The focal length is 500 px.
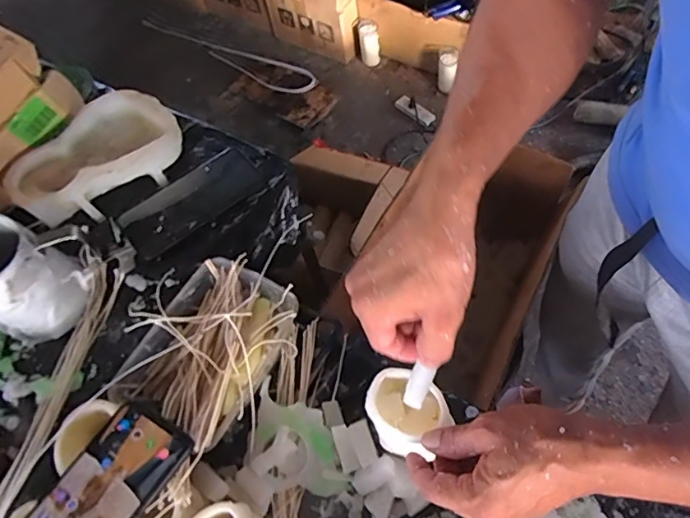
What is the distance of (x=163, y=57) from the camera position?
1819 mm

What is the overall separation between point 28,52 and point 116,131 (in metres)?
0.12

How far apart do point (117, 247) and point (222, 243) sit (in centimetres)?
12.0

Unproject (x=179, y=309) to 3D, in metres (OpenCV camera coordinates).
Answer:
(-0.161, 0.051, 0.524)

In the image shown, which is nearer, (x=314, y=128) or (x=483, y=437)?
(x=483, y=437)

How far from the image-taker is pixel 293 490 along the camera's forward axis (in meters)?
0.48

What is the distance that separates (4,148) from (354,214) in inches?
33.73

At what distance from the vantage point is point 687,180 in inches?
10.80

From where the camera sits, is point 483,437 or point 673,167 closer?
point 673,167

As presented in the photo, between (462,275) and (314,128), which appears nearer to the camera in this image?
(462,275)

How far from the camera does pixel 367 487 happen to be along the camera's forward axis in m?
0.47

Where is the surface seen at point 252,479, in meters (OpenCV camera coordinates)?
(-0.083, 0.206, 0.476)

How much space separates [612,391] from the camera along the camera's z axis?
110.5 centimetres

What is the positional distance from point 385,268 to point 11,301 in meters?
0.34

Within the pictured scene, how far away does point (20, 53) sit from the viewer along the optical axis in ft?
1.74

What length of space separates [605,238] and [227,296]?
388mm

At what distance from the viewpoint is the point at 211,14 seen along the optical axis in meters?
1.84

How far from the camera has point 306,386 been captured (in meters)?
0.52

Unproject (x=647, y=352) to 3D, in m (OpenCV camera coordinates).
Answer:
(0.743, 0.229, 1.132)

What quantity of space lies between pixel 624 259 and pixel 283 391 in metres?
0.36

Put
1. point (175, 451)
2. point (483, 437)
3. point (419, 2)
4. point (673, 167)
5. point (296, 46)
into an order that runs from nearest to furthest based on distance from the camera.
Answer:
point (673, 167), point (483, 437), point (175, 451), point (419, 2), point (296, 46)

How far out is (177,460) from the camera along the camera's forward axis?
421 mm

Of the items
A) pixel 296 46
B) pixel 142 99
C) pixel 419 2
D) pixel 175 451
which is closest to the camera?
pixel 175 451
